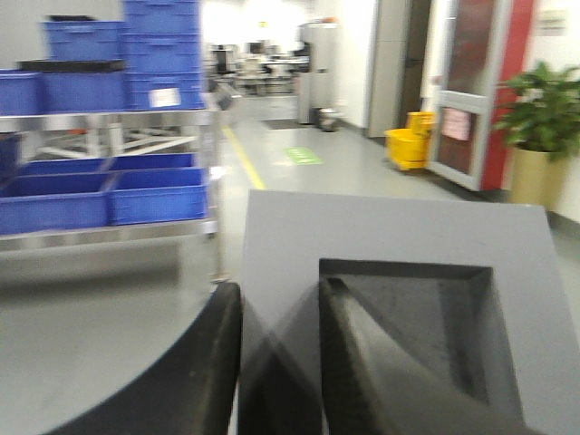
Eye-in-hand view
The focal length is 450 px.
closer one (the surface at [541, 209], the surface at [187, 188]) - The surface at [541, 209].
measured depth of the surface at [47, 162] - 2.43 m.
the surface at [345, 401] or the surface at [158, 310] nearer camera - The surface at [345, 401].
nearer the camera, the surface at [309, 417] or the surface at [74, 286] - The surface at [309, 417].
